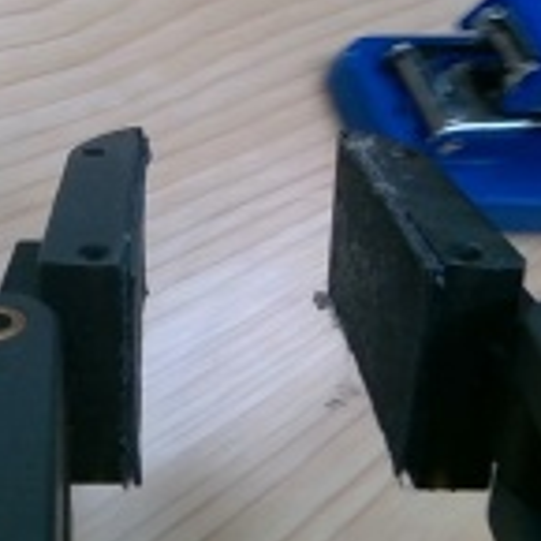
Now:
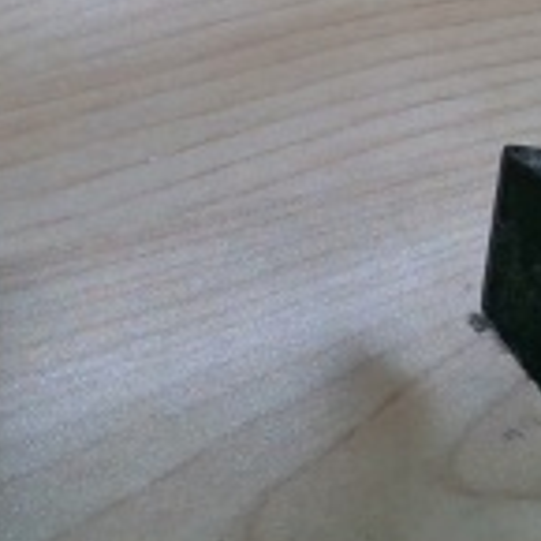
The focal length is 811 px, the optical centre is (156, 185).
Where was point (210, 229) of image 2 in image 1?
out of view
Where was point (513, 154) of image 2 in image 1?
on the gripper
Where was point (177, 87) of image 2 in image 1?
out of view
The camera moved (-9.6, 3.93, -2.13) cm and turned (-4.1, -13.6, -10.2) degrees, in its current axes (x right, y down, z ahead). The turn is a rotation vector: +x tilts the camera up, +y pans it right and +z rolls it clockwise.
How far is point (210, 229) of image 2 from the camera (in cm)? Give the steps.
In image 1: out of view, so can't triangulate
Depth by eye ≈ 11.8 cm
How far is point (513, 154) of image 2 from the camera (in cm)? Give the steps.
In image 1: it moves with the camera, so can't triangulate
Depth by eye ≈ 9.0 cm
